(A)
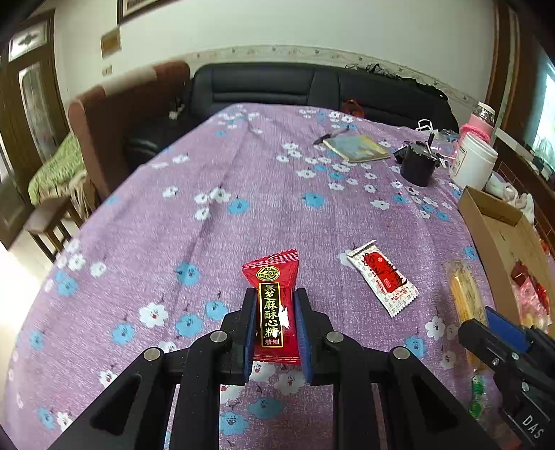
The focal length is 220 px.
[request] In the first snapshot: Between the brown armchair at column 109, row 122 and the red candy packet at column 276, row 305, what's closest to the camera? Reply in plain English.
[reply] Looks like the red candy packet.
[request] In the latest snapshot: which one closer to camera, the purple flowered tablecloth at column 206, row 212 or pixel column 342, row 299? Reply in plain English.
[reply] It's pixel column 342, row 299.
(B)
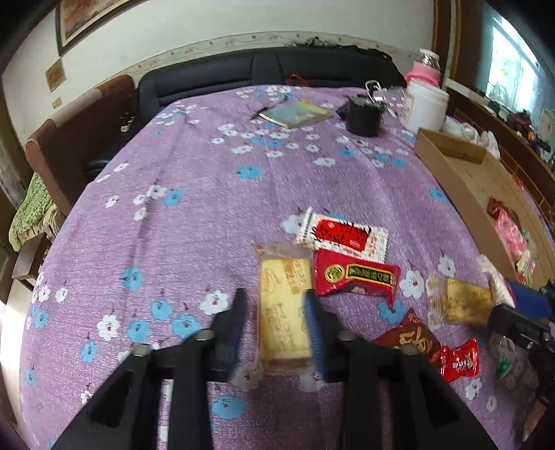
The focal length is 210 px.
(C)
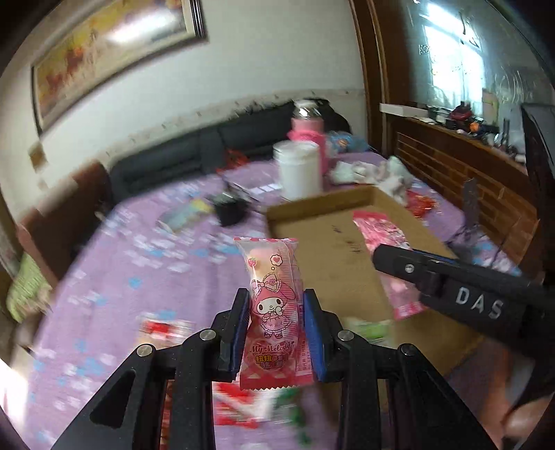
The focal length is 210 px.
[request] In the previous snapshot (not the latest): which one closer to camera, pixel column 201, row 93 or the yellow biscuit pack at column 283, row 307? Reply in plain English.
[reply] Closer: the yellow biscuit pack at column 283, row 307
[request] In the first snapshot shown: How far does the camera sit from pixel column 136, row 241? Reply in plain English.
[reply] Looks like 20.0 cm.
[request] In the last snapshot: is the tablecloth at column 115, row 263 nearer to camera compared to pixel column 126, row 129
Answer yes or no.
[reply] Yes
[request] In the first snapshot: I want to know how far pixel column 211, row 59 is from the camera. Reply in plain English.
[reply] 126.6 cm from the camera.
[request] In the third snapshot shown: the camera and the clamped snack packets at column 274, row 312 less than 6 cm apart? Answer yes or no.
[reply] No
